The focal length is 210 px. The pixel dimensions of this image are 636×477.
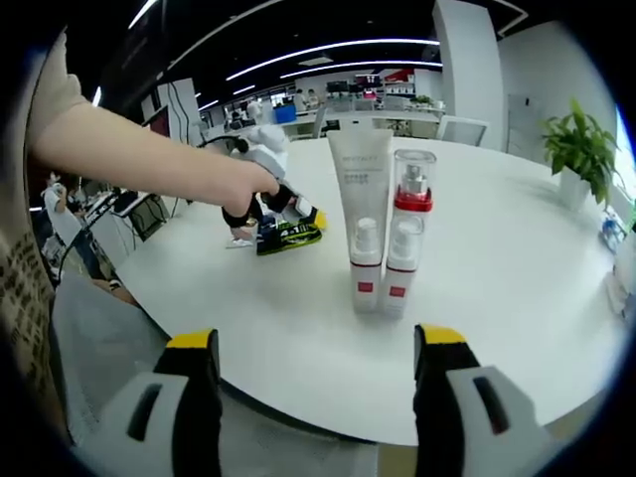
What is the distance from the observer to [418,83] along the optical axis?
3.694 metres

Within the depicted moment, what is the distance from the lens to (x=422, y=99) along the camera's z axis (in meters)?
3.652

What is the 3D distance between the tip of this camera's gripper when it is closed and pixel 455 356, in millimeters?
80

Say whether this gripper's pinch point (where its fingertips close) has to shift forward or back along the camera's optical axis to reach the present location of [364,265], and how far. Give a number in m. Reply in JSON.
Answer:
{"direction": "forward", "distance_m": 0.055}

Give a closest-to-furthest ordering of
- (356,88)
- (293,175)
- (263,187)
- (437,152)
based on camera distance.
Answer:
(263,187) → (293,175) → (437,152) → (356,88)

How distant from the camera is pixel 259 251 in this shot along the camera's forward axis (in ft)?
1.164

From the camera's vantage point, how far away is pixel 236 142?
0.825 ft

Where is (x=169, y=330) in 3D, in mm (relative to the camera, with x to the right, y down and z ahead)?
(-223, 142, 235)

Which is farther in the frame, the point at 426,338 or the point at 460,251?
the point at 460,251

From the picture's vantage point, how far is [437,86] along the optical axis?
354.0cm

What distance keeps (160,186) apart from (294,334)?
21.5cm

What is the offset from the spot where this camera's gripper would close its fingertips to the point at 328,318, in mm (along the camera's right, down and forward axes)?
(3, 41, 106)

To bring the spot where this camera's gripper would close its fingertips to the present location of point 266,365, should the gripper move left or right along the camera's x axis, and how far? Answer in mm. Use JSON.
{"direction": "left", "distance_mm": 65}

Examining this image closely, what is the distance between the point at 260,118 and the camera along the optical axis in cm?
267.3

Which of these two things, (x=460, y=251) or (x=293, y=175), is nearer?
(x=460, y=251)

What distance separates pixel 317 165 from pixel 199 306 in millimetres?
583

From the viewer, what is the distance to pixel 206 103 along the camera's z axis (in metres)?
4.301

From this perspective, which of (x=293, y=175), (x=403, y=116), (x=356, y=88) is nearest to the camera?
(x=293, y=175)

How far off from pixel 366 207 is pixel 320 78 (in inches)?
232.11

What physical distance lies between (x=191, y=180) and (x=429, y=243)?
0.339 meters

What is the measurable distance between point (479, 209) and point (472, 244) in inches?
5.61

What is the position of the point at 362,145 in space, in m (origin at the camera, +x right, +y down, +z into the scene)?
(0.041, -0.083, 0.173)

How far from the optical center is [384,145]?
168 mm

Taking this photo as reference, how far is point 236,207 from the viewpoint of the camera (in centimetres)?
23.1

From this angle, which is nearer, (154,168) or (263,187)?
(154,168)

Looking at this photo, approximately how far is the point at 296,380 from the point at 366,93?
5.181 metres

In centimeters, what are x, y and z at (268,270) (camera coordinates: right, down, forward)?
(-7.4, 5.2, 31.7)
